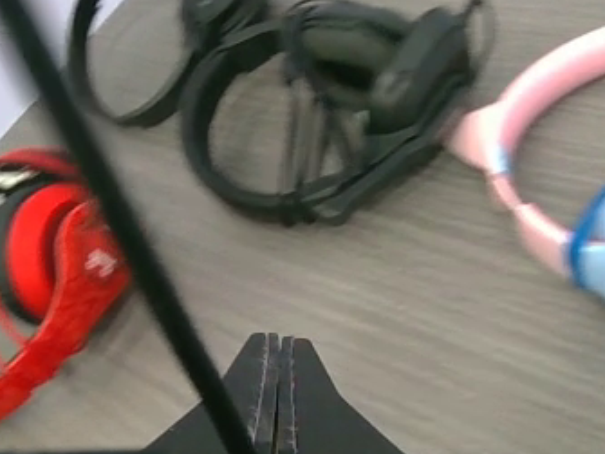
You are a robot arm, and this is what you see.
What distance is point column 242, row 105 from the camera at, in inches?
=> 21.0 in
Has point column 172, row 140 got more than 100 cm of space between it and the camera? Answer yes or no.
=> No
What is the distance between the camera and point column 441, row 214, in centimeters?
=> 41.3 cm
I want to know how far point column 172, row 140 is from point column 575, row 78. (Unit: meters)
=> 0.282 m
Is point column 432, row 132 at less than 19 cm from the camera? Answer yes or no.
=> No
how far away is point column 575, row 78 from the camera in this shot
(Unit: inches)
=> 16.5 in
